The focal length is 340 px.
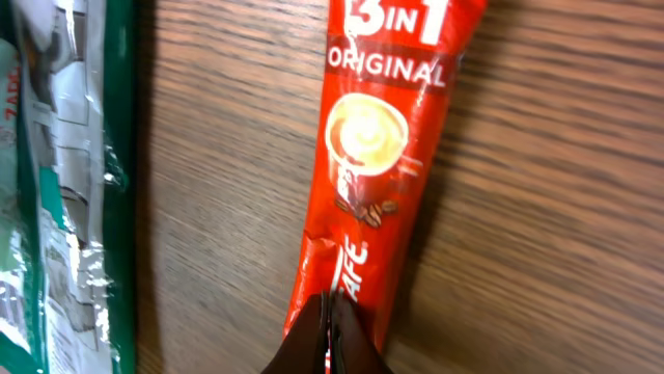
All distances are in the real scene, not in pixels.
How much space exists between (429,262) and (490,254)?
0.015 meters

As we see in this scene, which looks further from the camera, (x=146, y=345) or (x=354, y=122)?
(x=146, y=345)

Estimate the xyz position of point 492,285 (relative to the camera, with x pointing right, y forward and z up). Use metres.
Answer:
(0.039, 0.080, -0.023)

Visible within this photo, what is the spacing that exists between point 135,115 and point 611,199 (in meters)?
0.140

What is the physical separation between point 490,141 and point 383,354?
0.067 metres

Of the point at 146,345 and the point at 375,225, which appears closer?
the point at 375,225

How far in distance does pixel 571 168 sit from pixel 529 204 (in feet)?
0.034

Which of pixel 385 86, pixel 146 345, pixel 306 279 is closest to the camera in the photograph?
pixel 385 86

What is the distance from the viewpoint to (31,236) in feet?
0.528

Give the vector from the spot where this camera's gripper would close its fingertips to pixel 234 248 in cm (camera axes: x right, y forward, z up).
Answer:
(-3.2, 2.0, 1.4)

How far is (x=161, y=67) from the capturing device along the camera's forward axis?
0.112 meters

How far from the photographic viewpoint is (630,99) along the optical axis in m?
0.061

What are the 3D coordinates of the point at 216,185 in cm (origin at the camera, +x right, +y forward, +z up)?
(-3.8, 11.2, 0.0)

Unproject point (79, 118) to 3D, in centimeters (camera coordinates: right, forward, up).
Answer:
(-8.3, 11.1, 2.2)

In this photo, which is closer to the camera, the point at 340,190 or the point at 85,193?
the point at 340,190

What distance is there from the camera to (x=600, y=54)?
0.062 metres

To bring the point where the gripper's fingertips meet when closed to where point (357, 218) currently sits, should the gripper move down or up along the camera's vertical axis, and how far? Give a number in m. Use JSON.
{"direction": "up", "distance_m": 0.028}

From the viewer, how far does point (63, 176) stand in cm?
11.8

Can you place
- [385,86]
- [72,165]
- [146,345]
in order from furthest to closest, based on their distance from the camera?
[146,345] > [72,165] > [385,86]

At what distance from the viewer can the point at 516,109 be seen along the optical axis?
2.74 inches

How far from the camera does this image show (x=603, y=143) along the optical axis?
6.4cm

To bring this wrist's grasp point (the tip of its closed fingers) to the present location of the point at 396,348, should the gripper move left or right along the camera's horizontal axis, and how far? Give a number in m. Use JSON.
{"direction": "right", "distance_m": 0.020}

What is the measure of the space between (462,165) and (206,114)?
0.078 m

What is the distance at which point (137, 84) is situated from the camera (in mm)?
118

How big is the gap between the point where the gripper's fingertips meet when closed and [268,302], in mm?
28

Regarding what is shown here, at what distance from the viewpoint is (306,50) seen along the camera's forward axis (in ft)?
0.287

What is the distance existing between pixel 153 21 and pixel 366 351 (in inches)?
4.56
